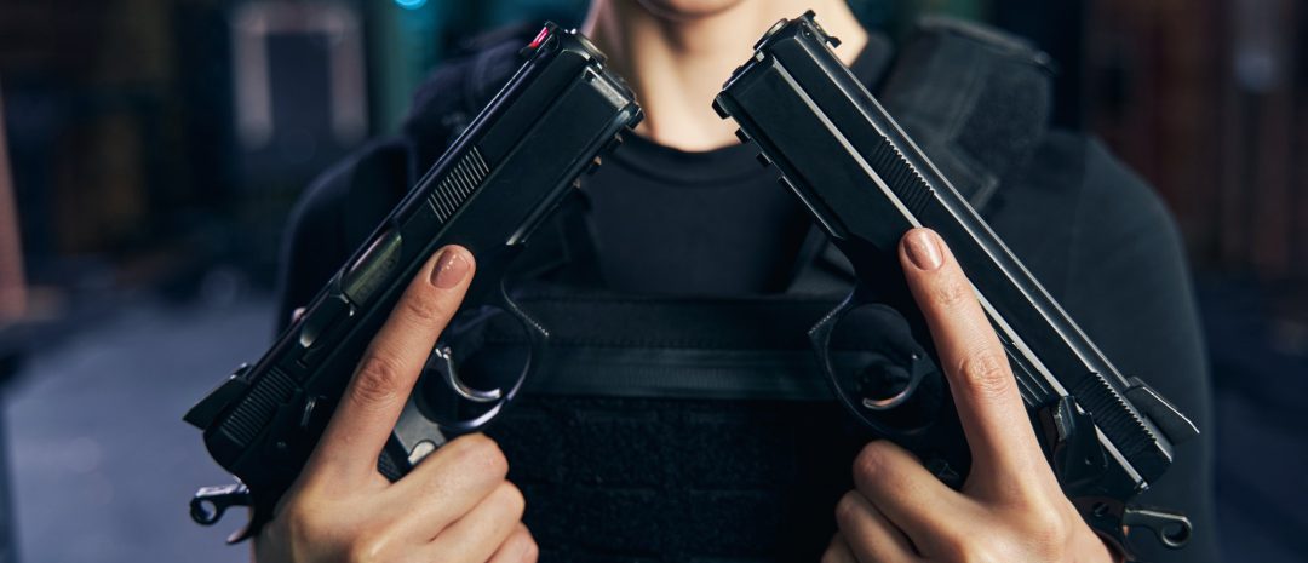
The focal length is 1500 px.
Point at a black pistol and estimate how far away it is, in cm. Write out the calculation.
Position in the image: (382, 266)
Endpoints: (213, 522), (609, 70)
Size in pixels = √((609 − 213)² + (522 − 70)²) = 601 px
Actual size ≈ 19.5 cm
Distance from the camera = focal length × actual size / size in pixels = 1500 × 19.5 / 601 = 48.7 cm
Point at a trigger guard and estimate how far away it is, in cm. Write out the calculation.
Position in the image: (495, 397)
Endpoints: (403, 447), (540, 325)
Size in pixels = √((540 − 403)² + (447 − 325)²) = 183 px
Actual size ≈ 5.9 cm
Distance from the camera = focal length × actual size / size in pixels = 1500 × 5.9 / 183 = 48.4 cm
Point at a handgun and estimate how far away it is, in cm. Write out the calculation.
Position in the image: (1027, 321)
Endpoints: (749, 63), (1164, 545)
Size in pixels = √((1164 − 749)² + (545 − 63)²) = 636 px
Actual size ≈ 19.6 cm
Distance from the camera = focal length × actual size / size in pixels = 1500 × 19.6 / 636 = 46.2 cm
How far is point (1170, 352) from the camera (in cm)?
49.8
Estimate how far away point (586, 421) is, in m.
0.503
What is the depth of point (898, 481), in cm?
44.1
